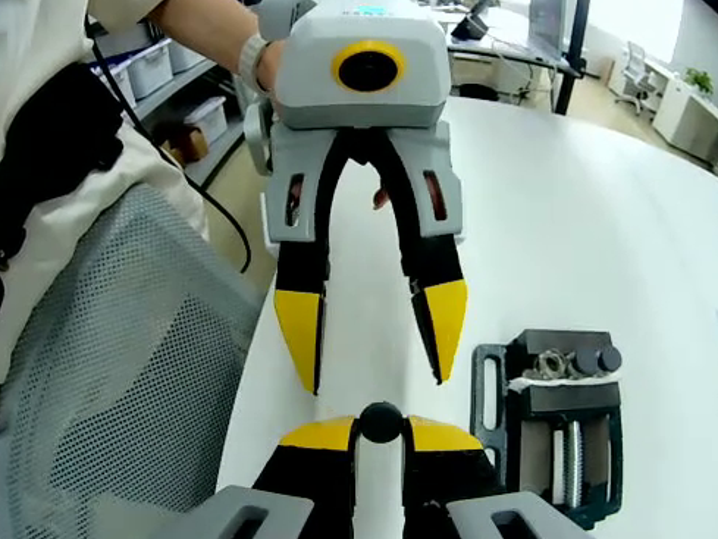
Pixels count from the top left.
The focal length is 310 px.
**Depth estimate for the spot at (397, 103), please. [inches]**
About 4.7 in

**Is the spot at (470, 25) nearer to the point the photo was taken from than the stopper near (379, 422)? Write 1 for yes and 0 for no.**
0

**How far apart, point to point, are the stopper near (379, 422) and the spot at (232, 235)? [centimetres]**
About 145.3 cm

